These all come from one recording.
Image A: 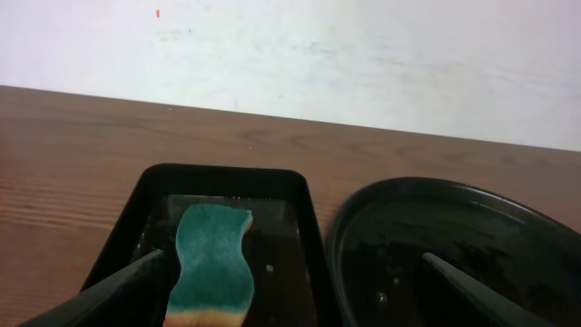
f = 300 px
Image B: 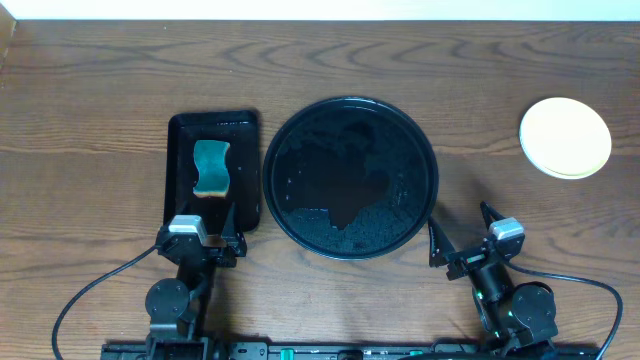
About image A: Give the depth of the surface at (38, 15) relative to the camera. 0.49 meters.
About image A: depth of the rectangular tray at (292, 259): 0.30 meters.
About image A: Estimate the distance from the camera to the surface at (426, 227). 0.37 meters.
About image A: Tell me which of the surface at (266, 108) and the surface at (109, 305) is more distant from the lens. The surface at (266, 108).
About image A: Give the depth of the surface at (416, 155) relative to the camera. 0.55 meters.
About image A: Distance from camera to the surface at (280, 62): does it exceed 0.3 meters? Yes.
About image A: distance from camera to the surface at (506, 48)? 0.56 meters.
